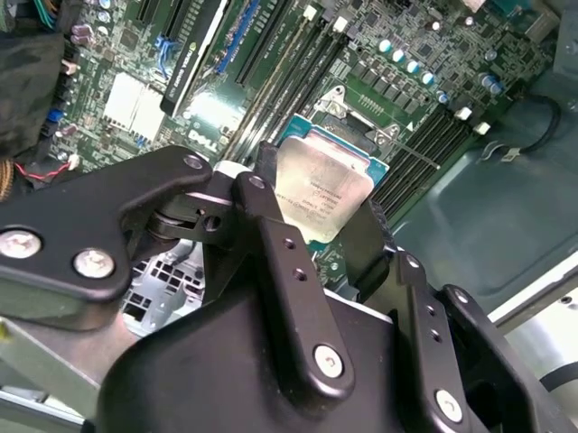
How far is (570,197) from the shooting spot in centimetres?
19.4

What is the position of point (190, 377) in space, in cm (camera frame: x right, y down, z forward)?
(-1.6, 2.6, 5.7)

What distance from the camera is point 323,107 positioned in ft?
0.937

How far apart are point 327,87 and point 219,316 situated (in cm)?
24.3

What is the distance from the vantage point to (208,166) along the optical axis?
4.37 inches

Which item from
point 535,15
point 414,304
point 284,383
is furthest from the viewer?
point 535,15

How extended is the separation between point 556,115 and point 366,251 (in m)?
0.189

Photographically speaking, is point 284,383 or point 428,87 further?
point 428,87

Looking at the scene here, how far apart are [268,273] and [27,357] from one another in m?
0.046

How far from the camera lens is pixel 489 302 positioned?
20.5 centimetres

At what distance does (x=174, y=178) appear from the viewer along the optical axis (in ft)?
0.315

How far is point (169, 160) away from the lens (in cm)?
10.2

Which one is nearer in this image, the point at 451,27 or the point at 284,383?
the point at 284,383

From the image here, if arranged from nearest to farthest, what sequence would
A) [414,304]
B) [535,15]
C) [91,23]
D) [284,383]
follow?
[284,383], [414,304], [535,15], [91,23]

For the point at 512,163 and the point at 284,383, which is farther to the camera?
the point at 512,163

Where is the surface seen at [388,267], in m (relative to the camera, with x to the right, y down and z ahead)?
(0.035, 0.019, 0.125)

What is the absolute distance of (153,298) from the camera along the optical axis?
13.90 inches

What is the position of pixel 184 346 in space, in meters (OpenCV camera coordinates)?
(-0.018, 0.023, 0.061)

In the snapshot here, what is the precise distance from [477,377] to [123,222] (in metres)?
0.101

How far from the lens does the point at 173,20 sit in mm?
252

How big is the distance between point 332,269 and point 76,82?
0.289m

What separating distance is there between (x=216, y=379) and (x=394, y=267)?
78mm

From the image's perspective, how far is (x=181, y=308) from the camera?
303mm
